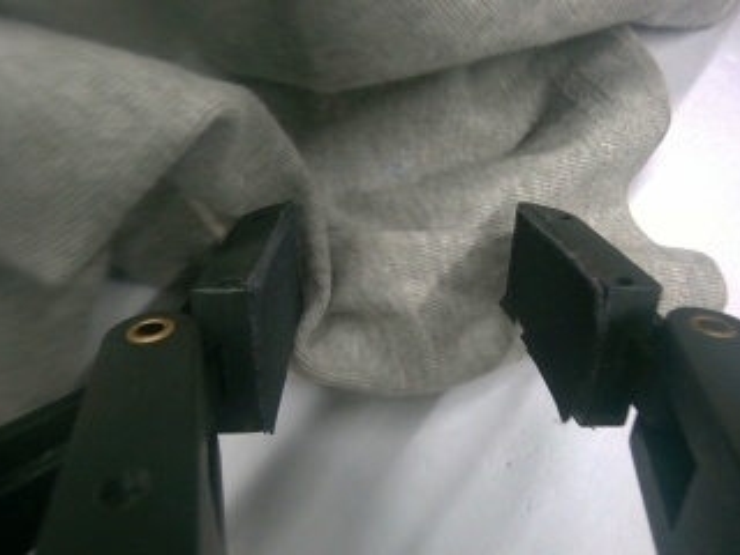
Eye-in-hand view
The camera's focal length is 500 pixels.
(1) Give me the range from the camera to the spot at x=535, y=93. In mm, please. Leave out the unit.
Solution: 123
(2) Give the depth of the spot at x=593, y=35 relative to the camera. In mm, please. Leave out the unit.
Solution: 123
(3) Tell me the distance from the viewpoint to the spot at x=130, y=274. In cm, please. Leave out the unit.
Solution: 10.2
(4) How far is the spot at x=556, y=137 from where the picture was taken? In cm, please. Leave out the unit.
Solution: 11.2
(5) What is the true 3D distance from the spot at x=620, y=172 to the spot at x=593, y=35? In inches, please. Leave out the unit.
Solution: 1.5
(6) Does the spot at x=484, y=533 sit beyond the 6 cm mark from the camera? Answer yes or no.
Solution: Yes
